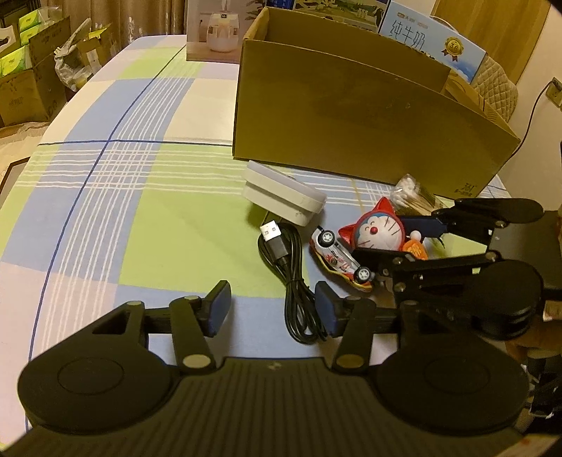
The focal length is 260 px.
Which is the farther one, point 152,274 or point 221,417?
point 152,274

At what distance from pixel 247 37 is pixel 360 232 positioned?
0.583ft

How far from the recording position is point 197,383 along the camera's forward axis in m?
0.05

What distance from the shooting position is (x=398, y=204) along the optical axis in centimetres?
25.5

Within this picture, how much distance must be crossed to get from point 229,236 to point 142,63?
419mm

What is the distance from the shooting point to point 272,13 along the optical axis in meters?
0.29

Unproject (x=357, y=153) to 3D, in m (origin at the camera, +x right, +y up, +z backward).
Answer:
(0.084, 0.070, -0.249)

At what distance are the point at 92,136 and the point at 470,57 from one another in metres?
0.71

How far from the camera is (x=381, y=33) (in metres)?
0.49

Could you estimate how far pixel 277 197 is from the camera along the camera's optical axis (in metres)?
0.18

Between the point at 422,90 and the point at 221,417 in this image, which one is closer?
the point at 221,417

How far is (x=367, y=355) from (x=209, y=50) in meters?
0.50

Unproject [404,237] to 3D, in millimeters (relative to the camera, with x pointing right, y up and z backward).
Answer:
(105, -12, -194)

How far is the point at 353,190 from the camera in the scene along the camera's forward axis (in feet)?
0.88

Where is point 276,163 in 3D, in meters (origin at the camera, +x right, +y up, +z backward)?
(0.002, 0.062, -0.272)

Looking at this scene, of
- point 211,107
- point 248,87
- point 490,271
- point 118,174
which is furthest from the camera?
point 211,107

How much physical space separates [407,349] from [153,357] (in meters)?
0.07

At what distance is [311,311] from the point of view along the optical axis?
0.557ft

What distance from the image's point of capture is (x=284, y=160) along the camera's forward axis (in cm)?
26.4

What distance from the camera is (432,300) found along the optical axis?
0.373ft

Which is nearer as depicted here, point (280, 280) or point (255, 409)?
point (255, 409)

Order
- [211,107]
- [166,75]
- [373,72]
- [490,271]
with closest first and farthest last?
[490,271]
[373,72]
[211,107]
[166,75]

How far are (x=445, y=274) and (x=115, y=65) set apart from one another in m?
0.58
